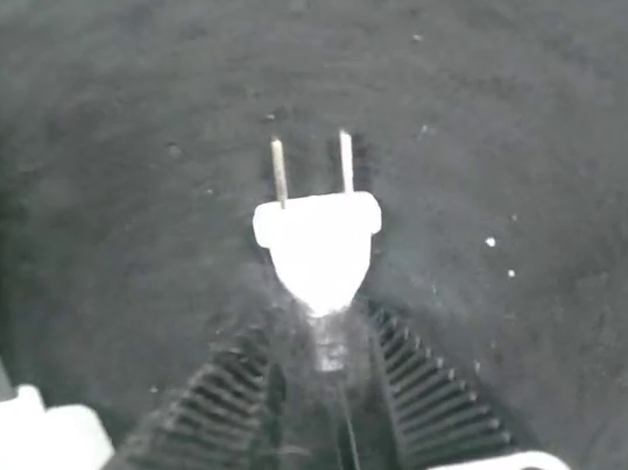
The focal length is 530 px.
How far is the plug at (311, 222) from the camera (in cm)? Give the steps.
True span ≈ 2.4 cm
Edge pixels: (259, 244), (374, 198)
Span in pixels = √((374 − 259)² + (244 − 198)²) = 124 px
Depth = focal length × true span ÷ span in pixels = 530 × 2.4 ÷ 124 = 10.3 cm
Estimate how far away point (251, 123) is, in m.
0.099
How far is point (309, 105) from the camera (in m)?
0.099
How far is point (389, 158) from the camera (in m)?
0.104
